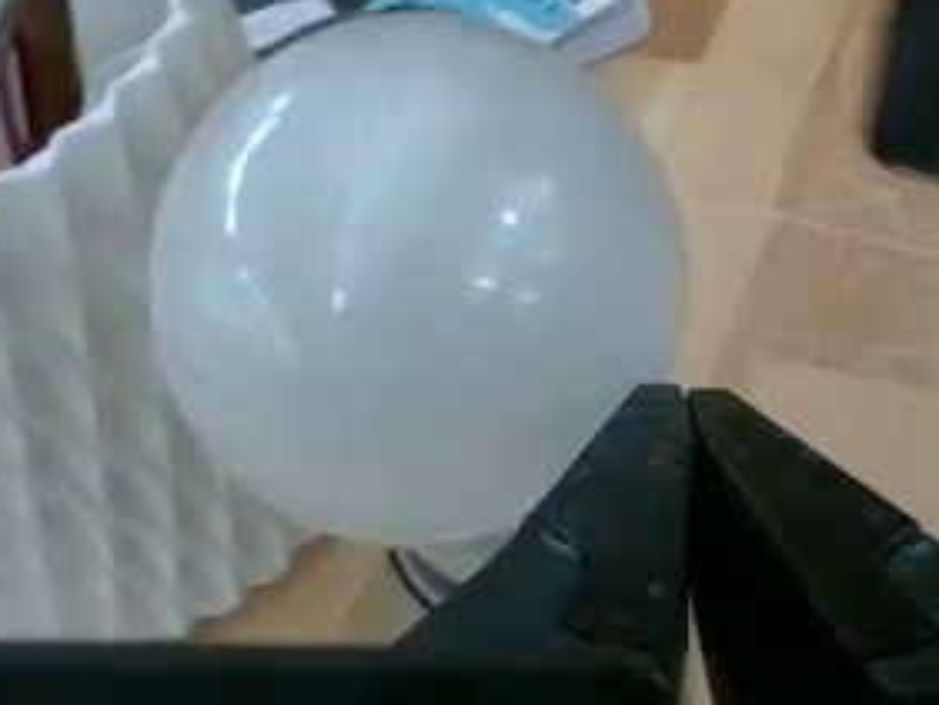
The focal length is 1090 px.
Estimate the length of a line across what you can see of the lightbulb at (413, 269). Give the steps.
Real size ≈ 5.6 cm
Endpoints: (218, 457), (596, 94)
Size in pixels = √((596 − 218)² + (457 − 94)²) = 524 px
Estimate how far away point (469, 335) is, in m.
0.106
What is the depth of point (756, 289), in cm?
27.2
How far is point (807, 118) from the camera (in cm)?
31.3
